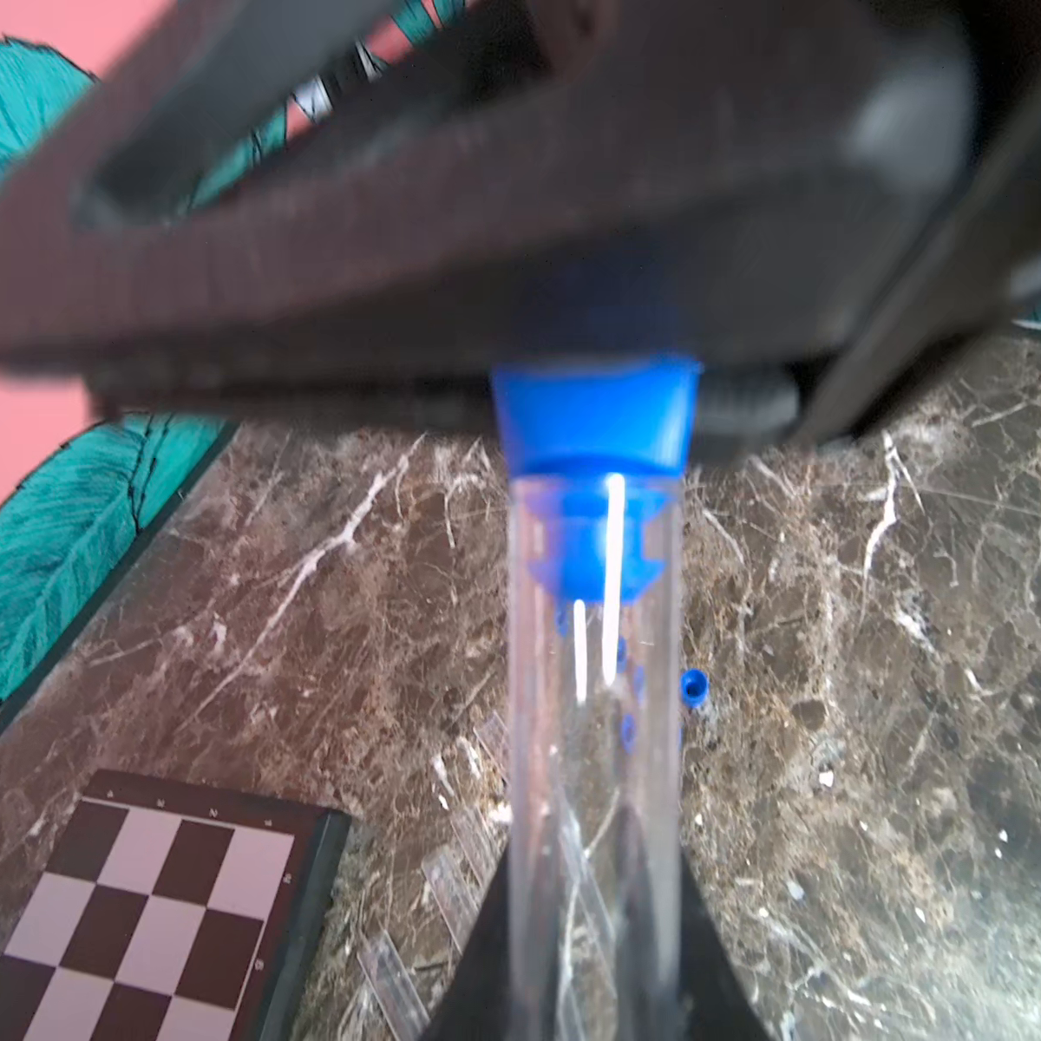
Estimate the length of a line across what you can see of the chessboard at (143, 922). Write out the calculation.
Real size ≈ 14.7 cm
Edge pixels: (27, 903), (313, 952)
Apparent size = √((313 - 27)² + (952 - 903)²) = 290 px
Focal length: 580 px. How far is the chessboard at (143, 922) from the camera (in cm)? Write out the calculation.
Depth = focal length · real size / apparent size = 580 · 14.7 / 290 = 29.4 cm
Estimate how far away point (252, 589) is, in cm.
40.3
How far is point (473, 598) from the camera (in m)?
0.378
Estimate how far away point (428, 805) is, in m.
0.317
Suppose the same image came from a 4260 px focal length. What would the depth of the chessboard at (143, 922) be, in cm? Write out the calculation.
Depth = focal length · real size / apparent size = 4260 · 14.7 / 290 = 215.9 cm
